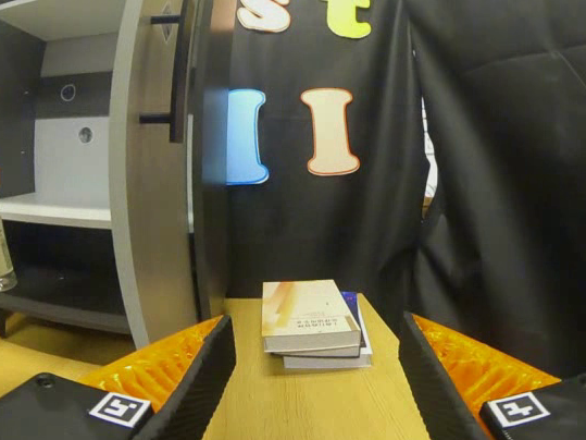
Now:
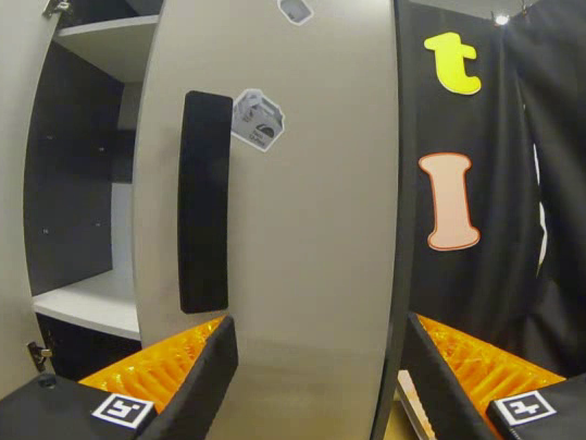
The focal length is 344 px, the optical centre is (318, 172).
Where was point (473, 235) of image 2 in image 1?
[353, 163]
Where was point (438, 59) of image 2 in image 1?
[330, 8]
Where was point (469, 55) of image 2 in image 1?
[362, 4]
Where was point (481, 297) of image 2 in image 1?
[368, 225]
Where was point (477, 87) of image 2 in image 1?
[367, 32]
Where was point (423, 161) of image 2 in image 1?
[304, 95]
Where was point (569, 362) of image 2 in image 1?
[457, 295]
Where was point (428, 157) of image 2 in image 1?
[309, 91]
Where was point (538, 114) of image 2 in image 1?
[423, 54]
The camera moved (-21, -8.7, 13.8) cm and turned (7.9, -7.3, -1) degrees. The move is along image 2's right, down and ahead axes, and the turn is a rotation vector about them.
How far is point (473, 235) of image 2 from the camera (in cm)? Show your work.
Match in image 1: (353, 163)
Lens distortion: too large to triangulate
Depth by eye ≈ 94.8 cm
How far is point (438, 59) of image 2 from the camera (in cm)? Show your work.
Match in image 1: (330, 8)
Lens distortion: too large to triangulate
Depth by eye ≈ 107.0 cm
